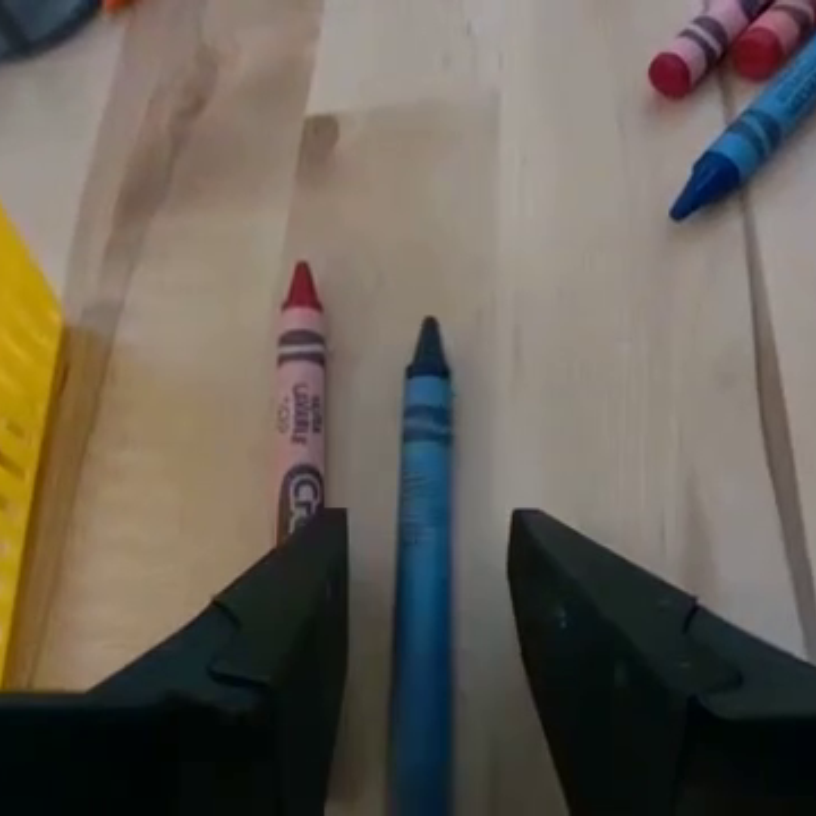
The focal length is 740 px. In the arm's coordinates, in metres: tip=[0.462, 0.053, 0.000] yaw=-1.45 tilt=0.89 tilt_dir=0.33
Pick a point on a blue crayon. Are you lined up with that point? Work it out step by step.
Blue crayon: pixel (425, 545)
Going straight down, the gripper lands at: (434, 542)
Offset right in the image ≈ -0.001 m
Offset up in the image ≈ 0.000 m
Image right, in the arm's axes = (cos(yaw), sin(yaw)) = (cos(-1.45), sin(-1.45)) = (0.121, -0.993)
Image up, in the arm's axes = (-sin(yaw), cos(yaw)) = (0.993, 0.121)
Move = offset right × image right + offset up × image up = -0.001 × (0.121, -0.993) + 0.000 × (0.993, 0.121) = (0.000, 0.001) m
Goal = tip + move = (0.462, 0.053) + (0.000, 0.001) = (0.462, 0.054) m
Length of the move = √(0.000² + 0.001²) = 0.001 m
Lined up (within 0.02 m)? 0.001 < 0.02, so yes
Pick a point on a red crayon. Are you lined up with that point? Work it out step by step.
Red crayon: pixel (295, 427)
Going straight down, the gripper lands at: (434, 542)
Offset right in the image ≈ -0.022 m
Offset up in the image ≈ 0.023 m
Image right, in the arm's axes = (cos(yaw), sin(yaw)) = (cos(-1.45), sin(-1.45)) = (0.121, -0.993)
Image up, in the arm's axes = (-sin(yaw), cos(yaw)) = (0.993, 0.121)
Move = offset right × image right + offset up × image up = -0.022 × (0.121, -0.993) + 0.023 × (0.993, 0.121) = (0.020, 0.025) m
Goal = tip + move = (0.462, 0.053) + (0.020, 0.025) = (0.482, 0.078) m
Length of the move = √(0.020² + 0.025²) = 0.032 m
Lined up (within 0.02 m)? 0.032 ≥ 0.02, so no
